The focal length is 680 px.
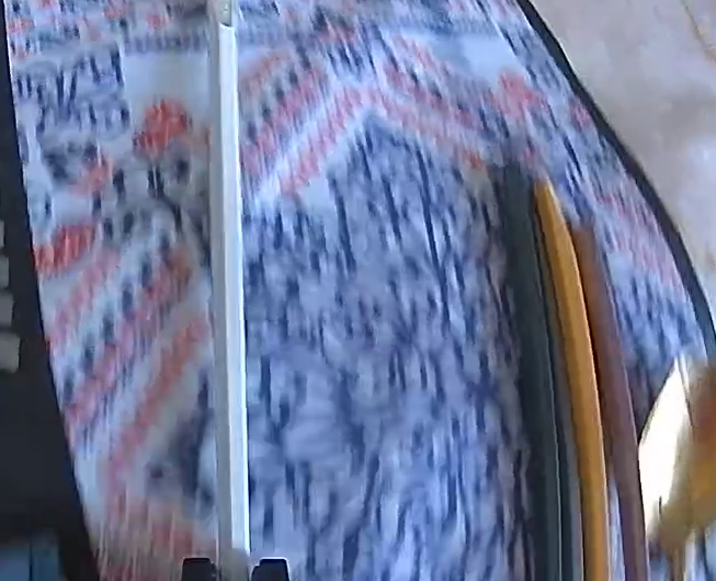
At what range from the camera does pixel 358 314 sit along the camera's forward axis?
0.15m

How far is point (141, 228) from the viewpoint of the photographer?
0.14 metres

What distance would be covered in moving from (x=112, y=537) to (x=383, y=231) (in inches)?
3.67

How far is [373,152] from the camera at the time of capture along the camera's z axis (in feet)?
0.57

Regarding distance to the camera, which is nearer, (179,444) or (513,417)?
(179,444)

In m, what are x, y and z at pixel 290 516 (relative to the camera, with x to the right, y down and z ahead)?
(-0.013, 0.045, 0.129)

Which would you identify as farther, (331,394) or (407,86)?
(407,86)

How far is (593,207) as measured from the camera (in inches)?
7.28

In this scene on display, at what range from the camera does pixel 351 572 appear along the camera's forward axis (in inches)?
5.01

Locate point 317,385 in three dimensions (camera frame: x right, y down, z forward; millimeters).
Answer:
(-9, 20, 142)

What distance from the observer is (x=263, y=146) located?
0.16 meters

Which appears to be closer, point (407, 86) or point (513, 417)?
point (513, 417)

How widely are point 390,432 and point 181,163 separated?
7.9 cm

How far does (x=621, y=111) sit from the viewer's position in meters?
0.21

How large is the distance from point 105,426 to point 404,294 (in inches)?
2.89

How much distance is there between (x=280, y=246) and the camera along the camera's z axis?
0.503 feet
